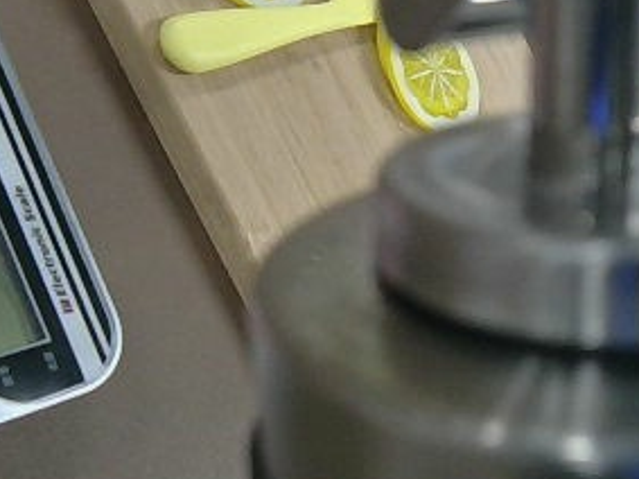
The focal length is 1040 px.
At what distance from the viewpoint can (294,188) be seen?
0.403 meters

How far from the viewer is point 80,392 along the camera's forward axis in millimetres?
313

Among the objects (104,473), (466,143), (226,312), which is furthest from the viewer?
(226,312)

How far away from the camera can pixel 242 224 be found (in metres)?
0.381

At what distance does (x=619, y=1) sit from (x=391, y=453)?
3.77 inches

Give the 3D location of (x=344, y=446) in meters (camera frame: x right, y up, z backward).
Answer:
(0.005, -0.043, -0.217)

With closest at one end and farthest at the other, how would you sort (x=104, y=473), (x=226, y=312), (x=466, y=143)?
(x=466, y=143) → (x=104, y=473) → (x=226, y=312)

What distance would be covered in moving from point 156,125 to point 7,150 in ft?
0.233

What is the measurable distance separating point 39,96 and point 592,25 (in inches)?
9.24

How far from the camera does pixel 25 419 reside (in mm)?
324

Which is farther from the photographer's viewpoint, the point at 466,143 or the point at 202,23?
the point at 202,23

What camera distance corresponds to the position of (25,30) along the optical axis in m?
0.376

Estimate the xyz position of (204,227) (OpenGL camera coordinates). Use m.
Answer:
(-0.042, 0.004, -0.392)

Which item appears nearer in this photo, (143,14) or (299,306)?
(299,306)

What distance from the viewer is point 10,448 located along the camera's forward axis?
31.8 cm

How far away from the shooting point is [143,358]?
14.02 inches

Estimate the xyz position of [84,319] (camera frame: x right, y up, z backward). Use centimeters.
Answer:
(-7.0, -2.4, -32.4)

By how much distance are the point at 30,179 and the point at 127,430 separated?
8.4 centimetres

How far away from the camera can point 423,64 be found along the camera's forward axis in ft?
1.528

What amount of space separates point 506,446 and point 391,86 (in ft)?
0.922

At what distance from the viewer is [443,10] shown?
7.78 inches

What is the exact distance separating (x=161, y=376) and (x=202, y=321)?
27 millimetres
